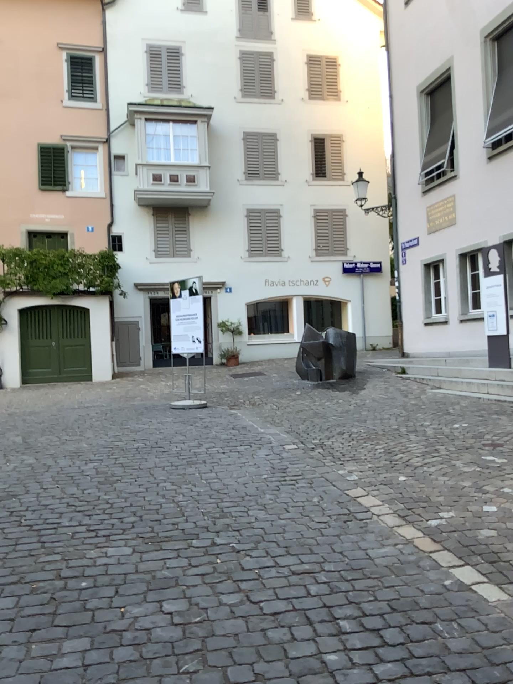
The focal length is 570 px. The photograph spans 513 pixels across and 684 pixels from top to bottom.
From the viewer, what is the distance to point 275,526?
383 centimetres

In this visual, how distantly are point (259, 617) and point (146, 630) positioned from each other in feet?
1.68

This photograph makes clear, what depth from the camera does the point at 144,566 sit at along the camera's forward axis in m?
3.22

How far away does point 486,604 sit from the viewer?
2730mm

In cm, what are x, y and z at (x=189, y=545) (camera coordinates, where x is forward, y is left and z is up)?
(352, 41, -131)

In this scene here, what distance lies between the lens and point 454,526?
3.67 m

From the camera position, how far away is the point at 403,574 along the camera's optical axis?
3062 mm

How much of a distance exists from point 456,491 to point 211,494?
192 centimetres

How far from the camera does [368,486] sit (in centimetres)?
460

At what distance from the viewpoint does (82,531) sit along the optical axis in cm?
379

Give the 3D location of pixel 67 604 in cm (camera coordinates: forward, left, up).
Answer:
(282, 94, -134)

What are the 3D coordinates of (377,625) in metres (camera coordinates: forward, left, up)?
(2.57, -0.55, -1.32)

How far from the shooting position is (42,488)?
16.2ft

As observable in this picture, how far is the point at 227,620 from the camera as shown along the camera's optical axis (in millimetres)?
2617
